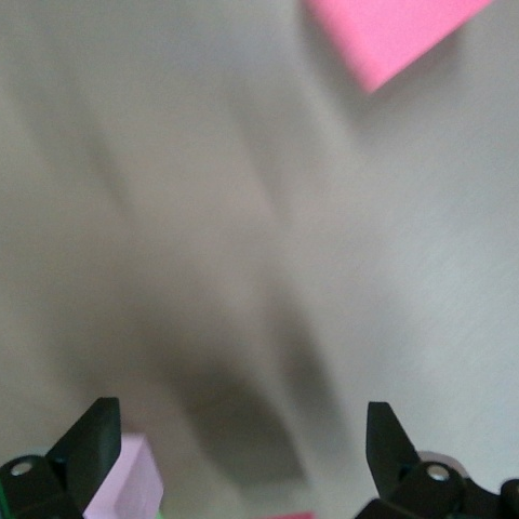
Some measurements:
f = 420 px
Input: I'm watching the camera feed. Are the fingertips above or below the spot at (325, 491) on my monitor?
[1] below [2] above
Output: 2
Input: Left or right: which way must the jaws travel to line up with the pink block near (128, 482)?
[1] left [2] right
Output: 1
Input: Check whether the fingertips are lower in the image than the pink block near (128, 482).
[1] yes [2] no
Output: 2
